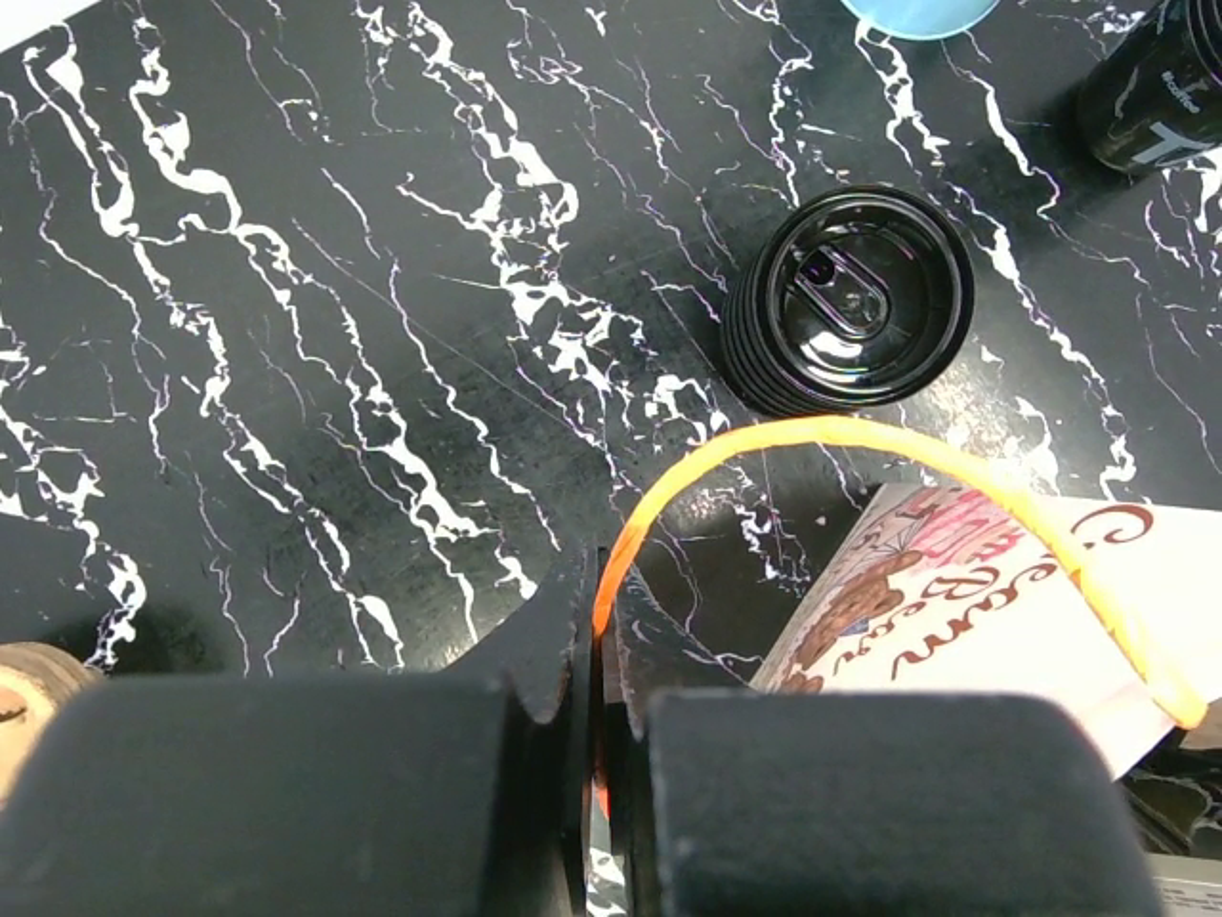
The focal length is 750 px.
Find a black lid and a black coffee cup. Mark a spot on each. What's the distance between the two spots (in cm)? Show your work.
Black lid: pixel (846, 316), depth ~ 31.8 cm
Black coffee cup: pixel (1152, 100), depth ~ 33.4 cm
Offset across the image ~ 17.7 cm
Depth offset = 33.4 - 31.8 = 1.6 cm
Total distance = sqrt(offset across the image**2 + depth offset**2) = sqrt(17.7**2 + 1.6**2) = 17.8 cm
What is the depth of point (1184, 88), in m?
0.317
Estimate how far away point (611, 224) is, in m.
0.380
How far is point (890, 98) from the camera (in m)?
0.388
